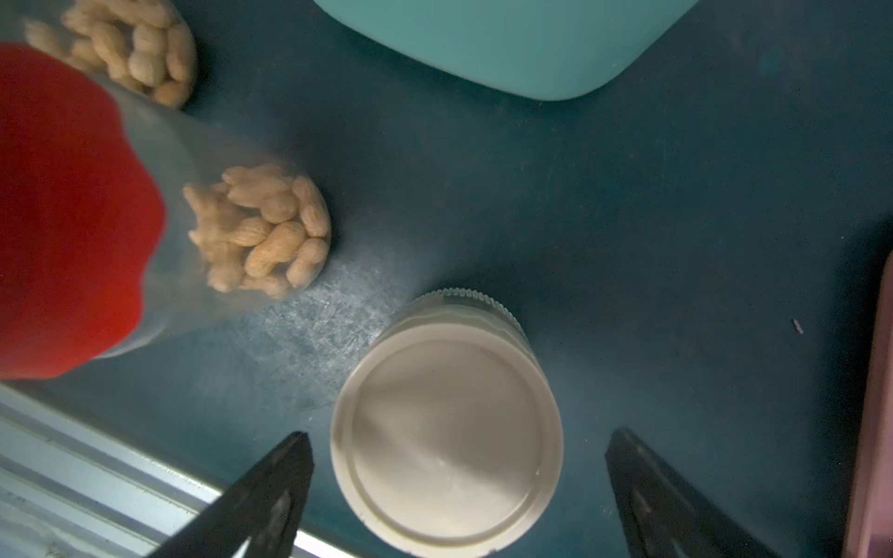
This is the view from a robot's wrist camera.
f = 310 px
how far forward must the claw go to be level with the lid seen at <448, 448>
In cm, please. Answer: It's 0.6 cm.
